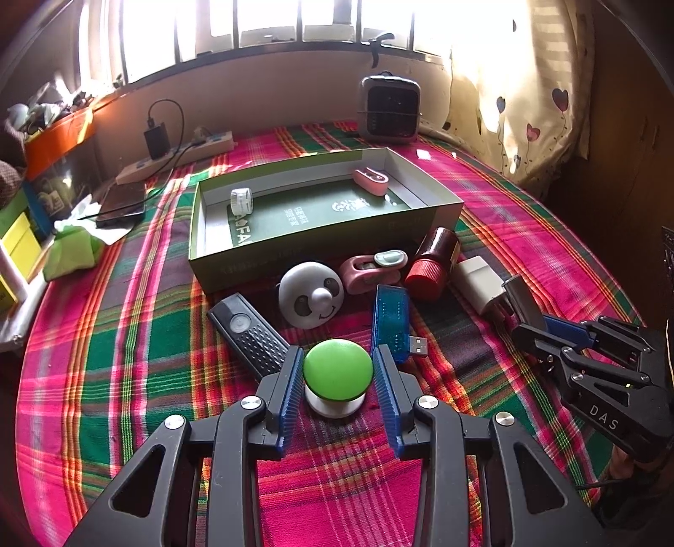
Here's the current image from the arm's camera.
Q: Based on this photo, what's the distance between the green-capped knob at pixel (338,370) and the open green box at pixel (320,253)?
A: 10.5 cm
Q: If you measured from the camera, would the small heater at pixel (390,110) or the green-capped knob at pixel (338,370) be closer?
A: The green-capped knob
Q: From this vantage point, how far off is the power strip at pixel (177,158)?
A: 37.9 cm
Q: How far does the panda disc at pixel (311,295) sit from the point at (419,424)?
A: 10.4 cm
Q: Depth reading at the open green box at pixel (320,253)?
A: 19.8 cm
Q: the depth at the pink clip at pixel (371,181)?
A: 27.5 cm
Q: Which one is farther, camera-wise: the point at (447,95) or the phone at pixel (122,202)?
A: The point at (447,95)
